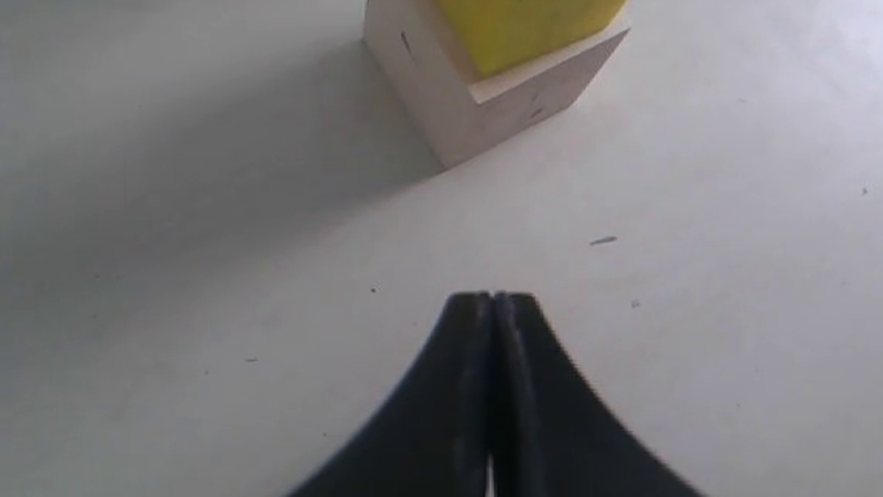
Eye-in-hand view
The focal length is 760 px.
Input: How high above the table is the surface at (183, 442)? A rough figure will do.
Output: about 0 cm
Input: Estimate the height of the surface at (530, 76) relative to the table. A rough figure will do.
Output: about 8 cm
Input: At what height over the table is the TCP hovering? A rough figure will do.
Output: about 21 cm
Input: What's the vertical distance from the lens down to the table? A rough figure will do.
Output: about 33 cm
